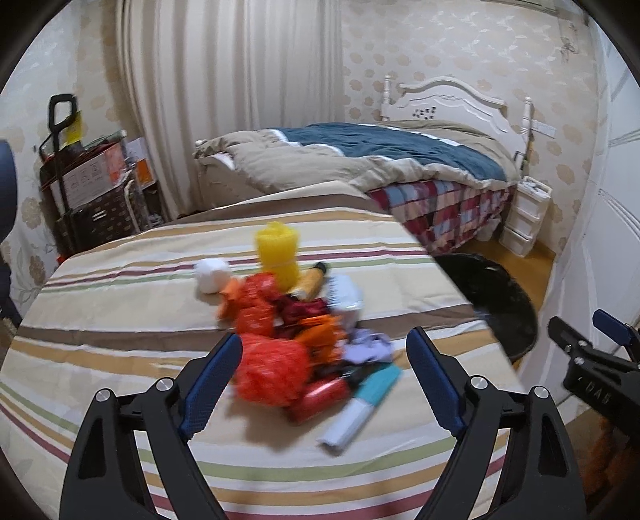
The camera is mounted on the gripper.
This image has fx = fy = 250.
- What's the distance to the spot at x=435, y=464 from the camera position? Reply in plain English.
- Relative to the camera, the spot at x=435, y=464 sits at a depth of 128 mm.
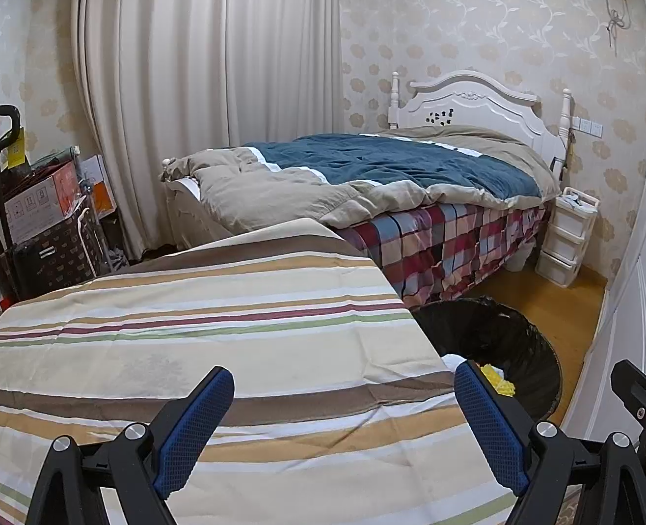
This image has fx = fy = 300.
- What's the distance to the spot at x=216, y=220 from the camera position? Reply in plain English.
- Relative to the camera, the spot at x=216, y=220 sits at a depth of 709 mm.
